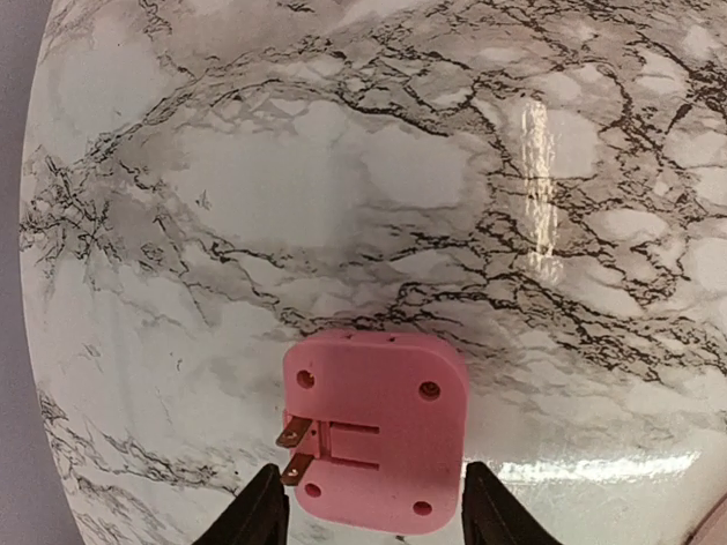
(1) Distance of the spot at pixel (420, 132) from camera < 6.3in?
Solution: Yes.
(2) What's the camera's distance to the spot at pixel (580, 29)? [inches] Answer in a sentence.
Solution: The camera is separated from the spot at pixel (580, 29) by 3.7in.
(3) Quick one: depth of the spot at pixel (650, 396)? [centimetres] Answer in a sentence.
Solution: From the lens, the spot at pixel (650, 396) is about 9.5cm away.
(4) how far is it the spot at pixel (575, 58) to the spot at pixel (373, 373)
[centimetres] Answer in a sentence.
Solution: In the real scene, the spot at pixel (575, 58) and the spot at pixel (373, 373) are separated by 11.2cm, point to point.
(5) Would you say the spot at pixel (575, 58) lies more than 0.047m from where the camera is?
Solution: Yes.
